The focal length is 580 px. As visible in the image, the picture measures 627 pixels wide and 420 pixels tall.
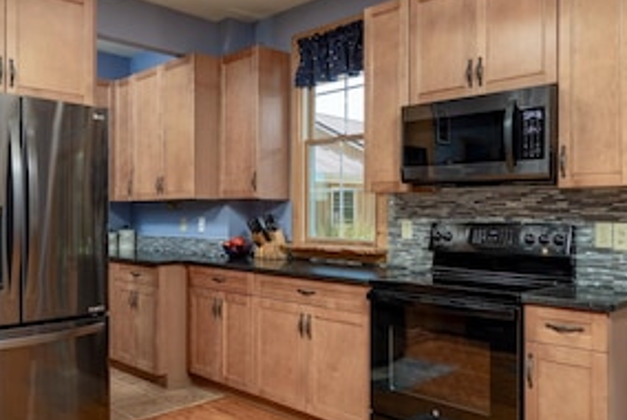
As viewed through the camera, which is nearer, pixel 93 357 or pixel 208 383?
pixel 93 357

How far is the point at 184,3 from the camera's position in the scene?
4.24 m

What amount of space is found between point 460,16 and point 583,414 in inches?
74.9

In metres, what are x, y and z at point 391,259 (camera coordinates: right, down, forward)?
(0.48, 0.31, 3.70)

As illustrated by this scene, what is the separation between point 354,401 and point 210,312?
128 centimetres

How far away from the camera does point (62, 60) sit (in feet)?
9.94

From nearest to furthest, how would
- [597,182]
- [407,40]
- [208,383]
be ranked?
[597,182], [407,40], [208,383]

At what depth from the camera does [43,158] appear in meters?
2.73

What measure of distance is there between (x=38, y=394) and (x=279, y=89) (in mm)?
2637

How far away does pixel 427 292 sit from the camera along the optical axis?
2.70 m

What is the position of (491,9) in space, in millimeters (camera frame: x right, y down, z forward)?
(843, -961, 2875)

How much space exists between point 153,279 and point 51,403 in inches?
55.6

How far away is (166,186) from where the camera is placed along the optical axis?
450 centimetres

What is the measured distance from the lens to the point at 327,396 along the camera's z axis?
10.5 ft

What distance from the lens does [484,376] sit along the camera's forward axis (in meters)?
2.54

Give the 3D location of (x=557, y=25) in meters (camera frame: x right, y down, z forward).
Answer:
(1.07, -0.82, 2.68)

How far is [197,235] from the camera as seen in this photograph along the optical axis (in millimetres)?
4919

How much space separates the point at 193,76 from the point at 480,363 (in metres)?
2.92

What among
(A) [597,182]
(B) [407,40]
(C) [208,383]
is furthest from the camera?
(C) [208,383]

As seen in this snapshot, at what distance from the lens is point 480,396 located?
2562 millimetres

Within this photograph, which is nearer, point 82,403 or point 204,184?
point 82,403

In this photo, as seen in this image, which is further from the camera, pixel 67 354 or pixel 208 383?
pixel 208 383

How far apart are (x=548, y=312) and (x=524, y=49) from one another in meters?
1.21
